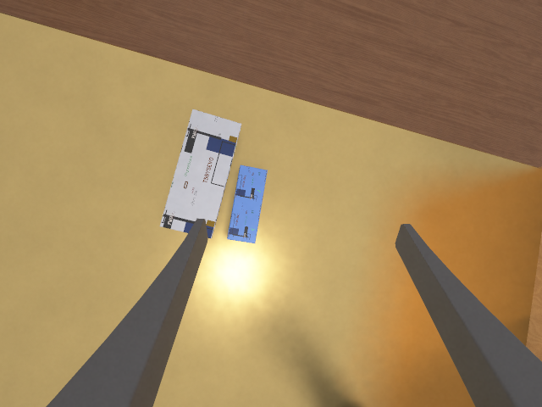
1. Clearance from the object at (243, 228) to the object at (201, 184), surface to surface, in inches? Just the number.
0.5
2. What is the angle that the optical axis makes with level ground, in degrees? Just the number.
80
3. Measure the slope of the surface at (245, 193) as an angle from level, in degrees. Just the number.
0
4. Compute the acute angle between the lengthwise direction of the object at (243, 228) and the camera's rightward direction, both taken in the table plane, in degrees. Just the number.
80
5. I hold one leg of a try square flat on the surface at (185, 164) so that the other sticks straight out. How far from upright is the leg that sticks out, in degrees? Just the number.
0
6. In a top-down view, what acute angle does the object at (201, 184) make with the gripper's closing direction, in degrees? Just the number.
77
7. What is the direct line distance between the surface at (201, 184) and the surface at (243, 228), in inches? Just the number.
3.4
